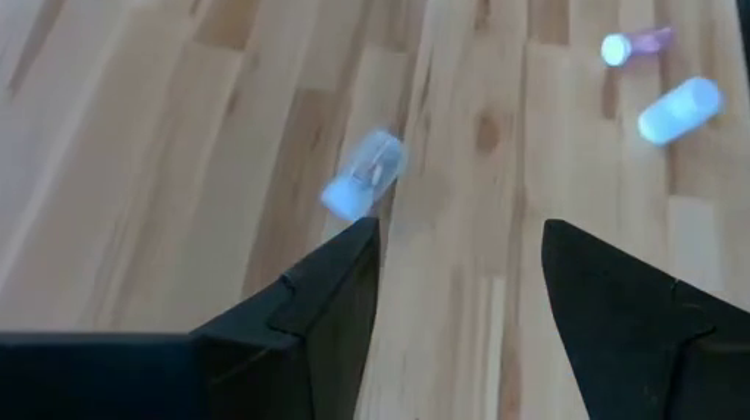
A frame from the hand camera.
Viewed in portrait after an anticlockwise quarter-turn, does the small white-capped bottle located at x=690, y=105 lie toward the top or bottom?
Answer: top
Which side edge of the image, right or left, would the pink bottle located at x=624, y=46 reach first if pushed sideways along the shortest route out?
Answer: right
If I nudge the pink bottle located at x=624, y=46 away from the white cap located at x=346, y=194, which way does it travel in the photo, right or left?
Answer: right
If each object's y is its pixel distance from the top edge of the image, which is farther from zero, the pink bottle located at x=624, y=46 or the white cap located at x=346, y=194?
Answer: the white cap
Sweeping across the picture rightward, which of the white cap located at x=346, y=194 or the small white-capped bottle located at x=690, y=105 gets touched last?
Answer: the small white-capped bottle
